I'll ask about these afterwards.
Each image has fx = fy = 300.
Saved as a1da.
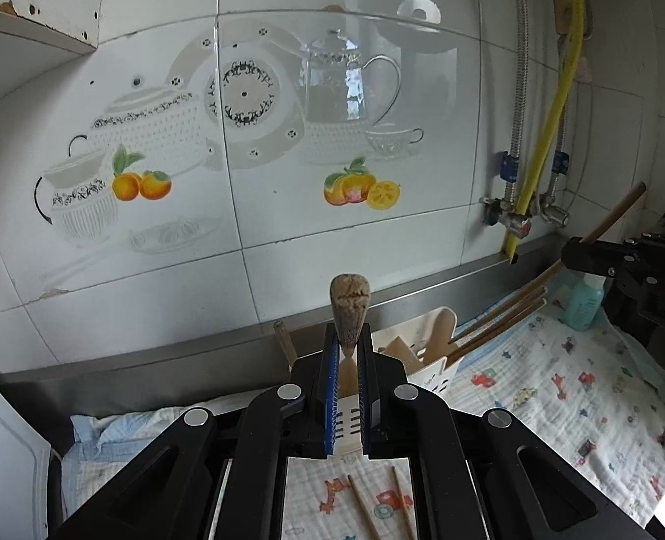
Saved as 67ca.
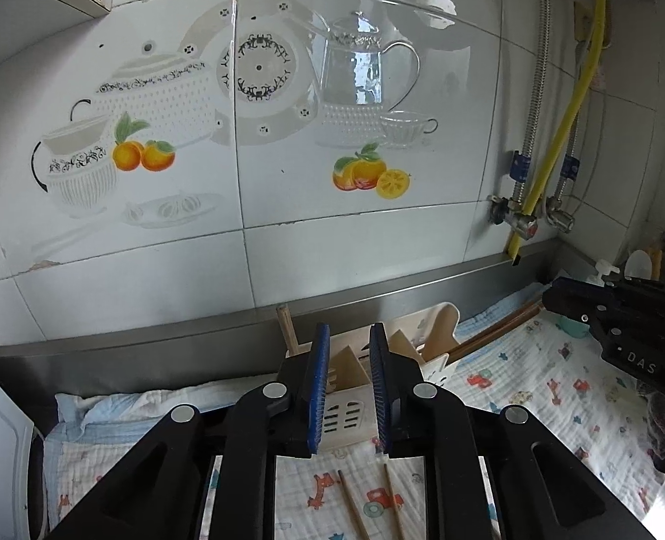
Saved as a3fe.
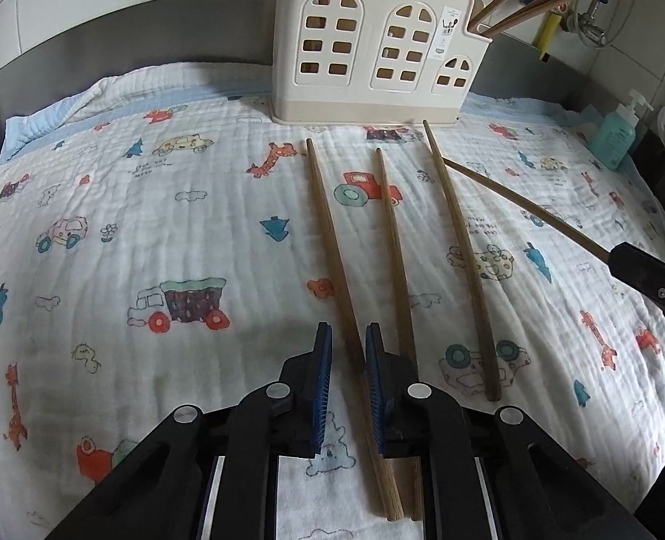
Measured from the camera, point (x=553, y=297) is 16.1 centimeters away.
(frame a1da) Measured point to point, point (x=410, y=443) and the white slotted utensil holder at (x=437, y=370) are 25.5 centimeters apart.
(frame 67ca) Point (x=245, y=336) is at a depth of 35.1 centimeters.
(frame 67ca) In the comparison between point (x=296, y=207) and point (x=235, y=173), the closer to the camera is point (x=235, y=173).
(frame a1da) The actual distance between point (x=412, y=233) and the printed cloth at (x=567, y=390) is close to 36.5 centimeters.
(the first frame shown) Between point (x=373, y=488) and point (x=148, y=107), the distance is 46.6 centimeters.
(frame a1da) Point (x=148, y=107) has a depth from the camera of 21.3 centimeters.
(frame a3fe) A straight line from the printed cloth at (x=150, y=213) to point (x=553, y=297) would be 26.3 centimeters long.
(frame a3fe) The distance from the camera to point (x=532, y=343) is 14.1 centimeters.
